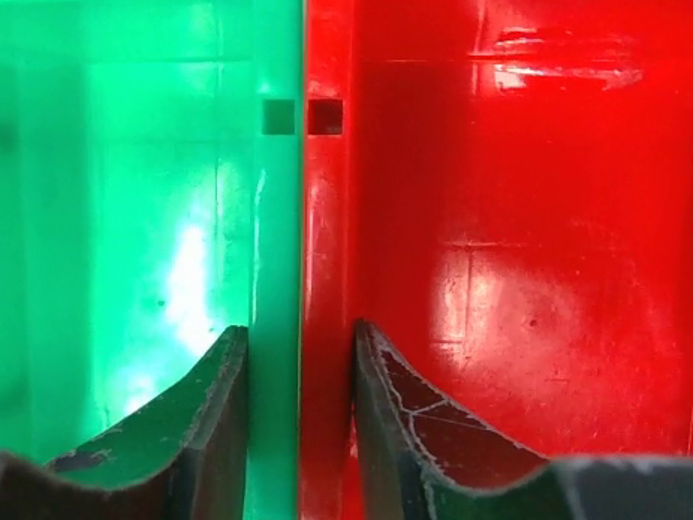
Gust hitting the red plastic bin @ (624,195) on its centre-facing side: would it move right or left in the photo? right
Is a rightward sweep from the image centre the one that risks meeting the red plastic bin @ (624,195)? yes
